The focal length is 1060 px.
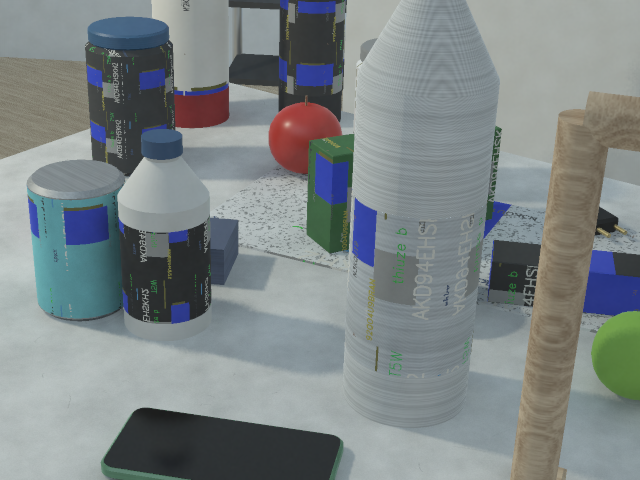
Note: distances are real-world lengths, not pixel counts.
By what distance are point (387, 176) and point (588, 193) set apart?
0.174m

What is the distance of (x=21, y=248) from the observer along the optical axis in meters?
0.946

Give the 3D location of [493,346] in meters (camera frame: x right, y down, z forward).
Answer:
(0.134, 0.082, 0.818)

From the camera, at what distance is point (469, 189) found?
65.2 centimetres

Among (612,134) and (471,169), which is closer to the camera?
(612,134)

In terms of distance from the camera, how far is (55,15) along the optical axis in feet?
14.385

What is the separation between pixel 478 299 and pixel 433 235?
9.40 inches

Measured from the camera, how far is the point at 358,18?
5.328 feet

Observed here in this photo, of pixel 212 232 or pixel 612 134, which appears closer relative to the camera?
pixel 612 134

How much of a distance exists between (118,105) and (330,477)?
1.775ft

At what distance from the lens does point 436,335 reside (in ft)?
2.259

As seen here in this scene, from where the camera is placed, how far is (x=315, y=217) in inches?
37.80

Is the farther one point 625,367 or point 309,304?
point 309,304

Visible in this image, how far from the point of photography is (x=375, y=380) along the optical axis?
27.93 inches

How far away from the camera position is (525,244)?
89.1cm

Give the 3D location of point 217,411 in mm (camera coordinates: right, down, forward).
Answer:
(-70, 118, 728)

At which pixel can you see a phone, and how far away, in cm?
(217, 450), 67.5 cm

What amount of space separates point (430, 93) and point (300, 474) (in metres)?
0.245

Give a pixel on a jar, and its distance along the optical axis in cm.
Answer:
[128, 86], 105.8 cm
